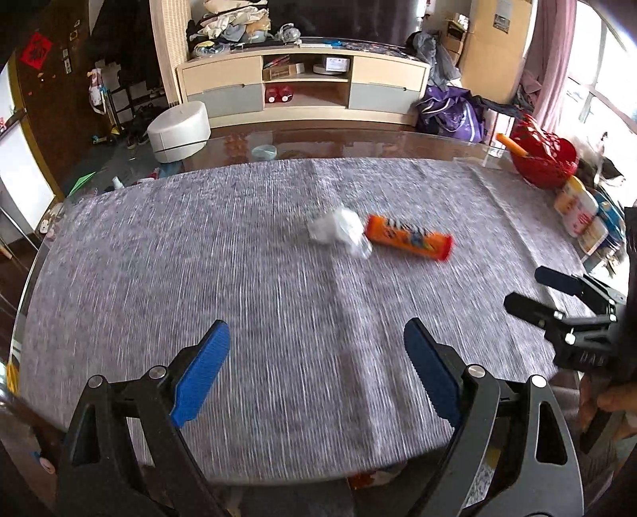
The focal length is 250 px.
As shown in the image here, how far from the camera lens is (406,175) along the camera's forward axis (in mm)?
358

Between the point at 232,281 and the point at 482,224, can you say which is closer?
the point at 232,281

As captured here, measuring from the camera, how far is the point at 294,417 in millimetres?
164

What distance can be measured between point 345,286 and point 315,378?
9.3 cm

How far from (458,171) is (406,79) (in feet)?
3.954

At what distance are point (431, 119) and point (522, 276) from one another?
1.406 meters

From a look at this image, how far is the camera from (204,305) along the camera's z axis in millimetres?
217

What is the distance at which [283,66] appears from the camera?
3.614 ft

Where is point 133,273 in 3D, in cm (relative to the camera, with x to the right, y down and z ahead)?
(-22.2, 2.0, 23.1)

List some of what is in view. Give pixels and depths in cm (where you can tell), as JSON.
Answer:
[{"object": "red basket", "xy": [543, 158]}, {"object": "grey woven tablecloth", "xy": [198, 259], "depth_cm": 24.8}]

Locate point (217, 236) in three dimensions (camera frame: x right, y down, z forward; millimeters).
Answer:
(-119, -22, 268)

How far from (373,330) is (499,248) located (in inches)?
9.15

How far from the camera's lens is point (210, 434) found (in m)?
0.146

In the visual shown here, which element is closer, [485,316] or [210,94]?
[485,316]

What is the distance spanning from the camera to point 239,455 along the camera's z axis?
0.456 feet

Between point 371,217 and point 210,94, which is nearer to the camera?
point 371,217

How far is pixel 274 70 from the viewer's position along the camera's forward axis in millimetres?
1092

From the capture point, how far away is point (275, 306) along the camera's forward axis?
0.222m
